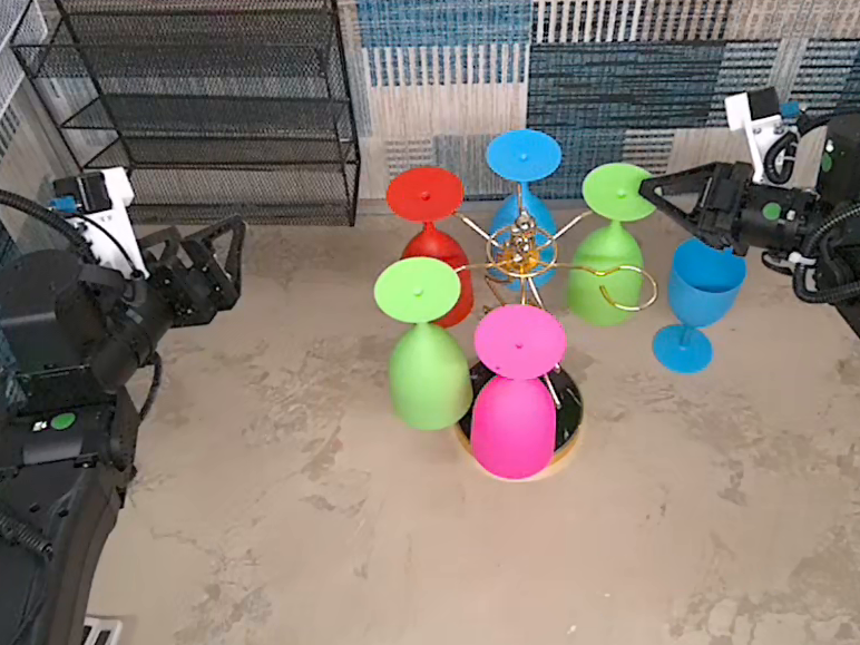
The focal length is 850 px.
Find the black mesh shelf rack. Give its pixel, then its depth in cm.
(203, 79), 110.2 cm
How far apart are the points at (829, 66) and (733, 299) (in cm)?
37.6
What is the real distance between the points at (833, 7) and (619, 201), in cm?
45.5
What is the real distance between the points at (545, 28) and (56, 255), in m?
0.676
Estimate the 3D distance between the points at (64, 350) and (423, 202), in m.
0.360
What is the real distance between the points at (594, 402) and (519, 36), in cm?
46.5
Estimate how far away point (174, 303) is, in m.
0.686
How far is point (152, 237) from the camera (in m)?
0.755
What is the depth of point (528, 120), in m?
1.162
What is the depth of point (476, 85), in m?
1.121
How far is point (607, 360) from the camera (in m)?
1.059
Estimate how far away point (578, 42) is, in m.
1.070
